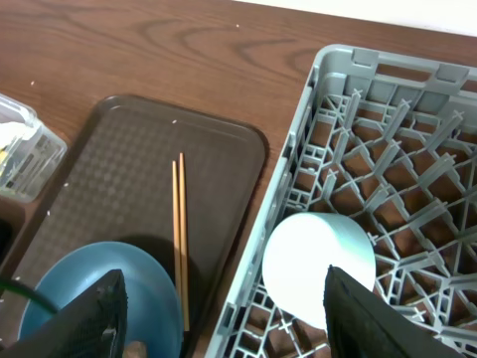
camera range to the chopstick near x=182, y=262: 0.422m.
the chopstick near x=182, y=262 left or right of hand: Left.
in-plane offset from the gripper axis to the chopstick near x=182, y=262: Left by 0.062m, then down by 0.205m.
